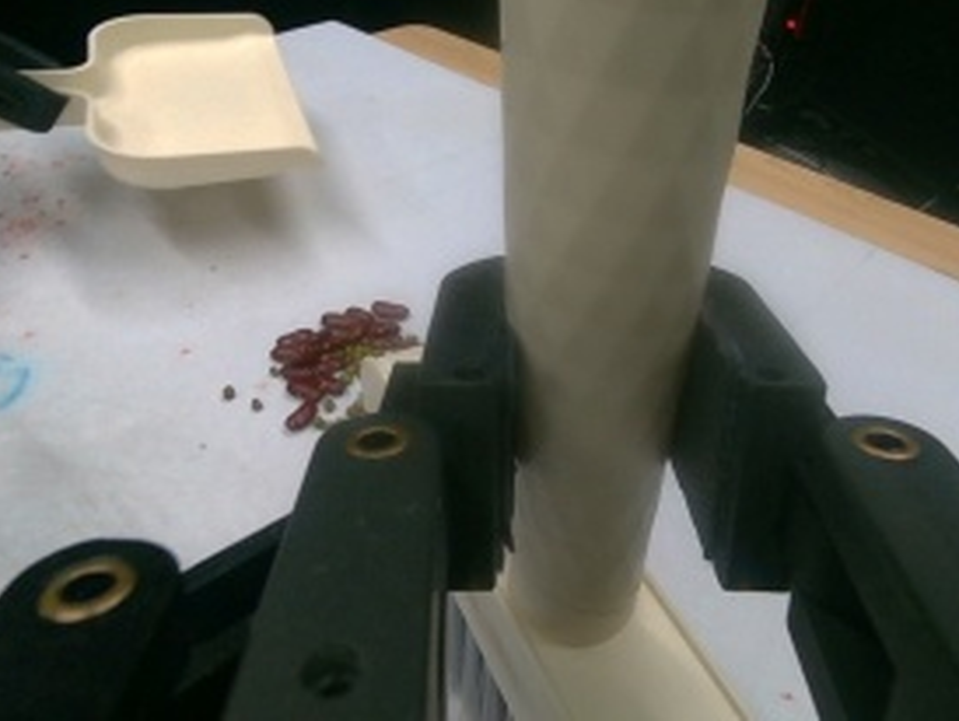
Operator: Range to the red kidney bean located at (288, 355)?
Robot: 0.329 meters
